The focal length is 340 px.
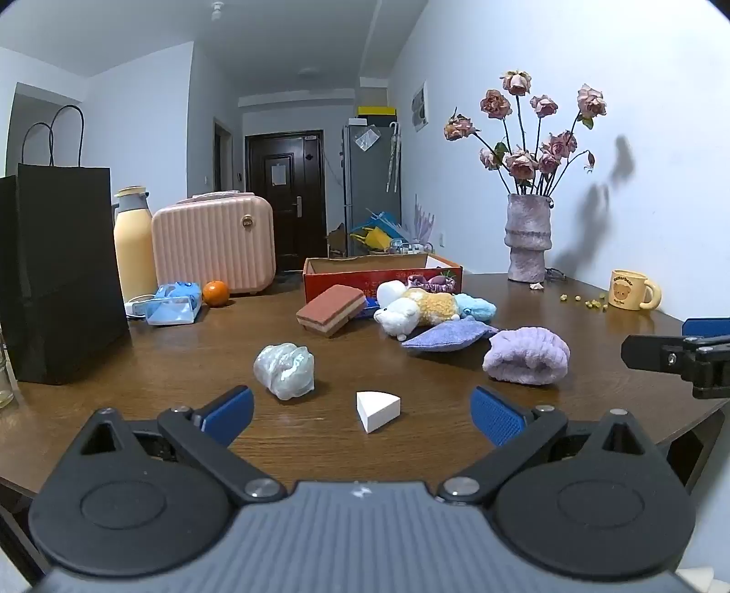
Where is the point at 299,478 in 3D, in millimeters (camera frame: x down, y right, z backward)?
(136, -50, -241)

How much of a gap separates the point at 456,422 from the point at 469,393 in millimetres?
58

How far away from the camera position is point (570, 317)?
576 millimetres

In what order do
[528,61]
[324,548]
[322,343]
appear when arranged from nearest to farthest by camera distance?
[324,548] → [322,343] → [528,61]

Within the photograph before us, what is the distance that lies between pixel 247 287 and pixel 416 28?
2.706 meters

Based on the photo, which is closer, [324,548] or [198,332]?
[324,548]

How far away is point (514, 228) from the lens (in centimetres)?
84.4

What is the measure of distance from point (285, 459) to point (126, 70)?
150.48 inches

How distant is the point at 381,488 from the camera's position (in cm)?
5.8

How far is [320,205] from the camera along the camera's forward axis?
16.304 feet

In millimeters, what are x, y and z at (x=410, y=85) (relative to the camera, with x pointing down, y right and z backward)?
(-1931, 417, -2537)

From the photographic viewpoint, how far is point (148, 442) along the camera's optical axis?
7.9 centimetres

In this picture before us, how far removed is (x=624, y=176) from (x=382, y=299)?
723 millimetres

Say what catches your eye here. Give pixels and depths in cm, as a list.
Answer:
- purple pouch (450, 336): 41.8 cm
- blue puff (477, 306): 55.7 cm
- plush sheep (418, 310): 52.4 cm
- red cardboard box (383, 274): 67.7 cm
- yellow bottle (133, 242): 72.0 cm
- orange (216, 293): 70.4 cm

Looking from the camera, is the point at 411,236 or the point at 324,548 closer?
the point at 324,548

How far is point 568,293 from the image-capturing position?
755 mm

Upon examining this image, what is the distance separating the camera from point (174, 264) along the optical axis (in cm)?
74.1

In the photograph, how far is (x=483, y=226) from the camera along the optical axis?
5.239 feet
